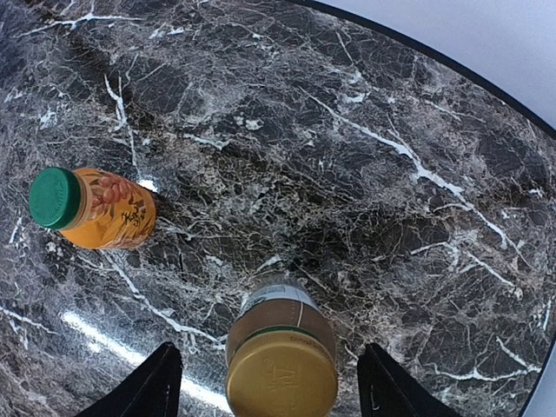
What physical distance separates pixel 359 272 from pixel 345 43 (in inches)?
9.51

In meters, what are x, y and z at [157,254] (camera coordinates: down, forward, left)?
(0.042, 0.263, 0.105)

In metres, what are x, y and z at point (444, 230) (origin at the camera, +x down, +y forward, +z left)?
(0.021, 0.259, -0.172)

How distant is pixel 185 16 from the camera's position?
0.296 metres

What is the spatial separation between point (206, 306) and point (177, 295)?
2.9cm

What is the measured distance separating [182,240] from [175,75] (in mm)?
174

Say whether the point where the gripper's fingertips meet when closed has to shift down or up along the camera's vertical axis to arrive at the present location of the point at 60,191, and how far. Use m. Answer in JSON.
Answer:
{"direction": "up", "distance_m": 0.063}

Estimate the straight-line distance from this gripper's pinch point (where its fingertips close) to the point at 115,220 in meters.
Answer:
0.159

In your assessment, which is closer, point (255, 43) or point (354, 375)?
point (354, 375)

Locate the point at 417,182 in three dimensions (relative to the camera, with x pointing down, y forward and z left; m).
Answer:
(-0.027, 0.265, -0.144)

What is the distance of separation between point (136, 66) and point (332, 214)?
0.267 meters

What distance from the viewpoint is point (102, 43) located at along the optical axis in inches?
11.69

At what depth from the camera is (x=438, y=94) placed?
27.7cm

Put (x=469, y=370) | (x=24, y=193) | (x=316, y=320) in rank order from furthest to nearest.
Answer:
(x=24, y=193) → (x=469, y=370) → (x=316, y=320)

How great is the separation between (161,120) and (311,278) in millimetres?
212

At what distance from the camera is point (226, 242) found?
26.3 cm

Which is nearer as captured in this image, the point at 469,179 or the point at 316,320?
the point at 316,320

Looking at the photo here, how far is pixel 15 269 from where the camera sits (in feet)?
0.867

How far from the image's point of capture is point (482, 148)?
26.8 cm

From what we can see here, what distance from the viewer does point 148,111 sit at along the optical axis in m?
0.281

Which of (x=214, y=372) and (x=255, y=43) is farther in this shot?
(x=255, y=43)

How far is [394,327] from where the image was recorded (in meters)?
0.249

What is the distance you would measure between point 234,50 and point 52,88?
0.243 meters

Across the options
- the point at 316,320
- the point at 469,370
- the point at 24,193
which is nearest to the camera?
the point at 316,320

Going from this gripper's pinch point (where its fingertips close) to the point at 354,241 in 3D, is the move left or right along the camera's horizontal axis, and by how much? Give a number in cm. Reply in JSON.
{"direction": "right", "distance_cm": 7.6}

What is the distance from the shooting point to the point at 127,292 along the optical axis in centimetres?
25.9

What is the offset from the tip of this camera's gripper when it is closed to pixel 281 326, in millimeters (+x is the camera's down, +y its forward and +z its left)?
(-9, 11, -4)
